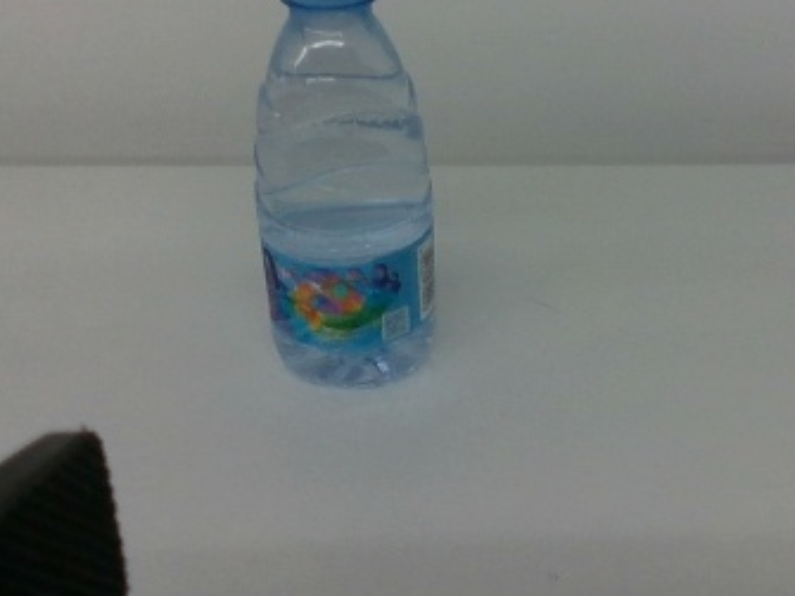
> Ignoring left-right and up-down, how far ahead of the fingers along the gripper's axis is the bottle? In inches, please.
9.8 inches.
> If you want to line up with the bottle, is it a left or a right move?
Left.
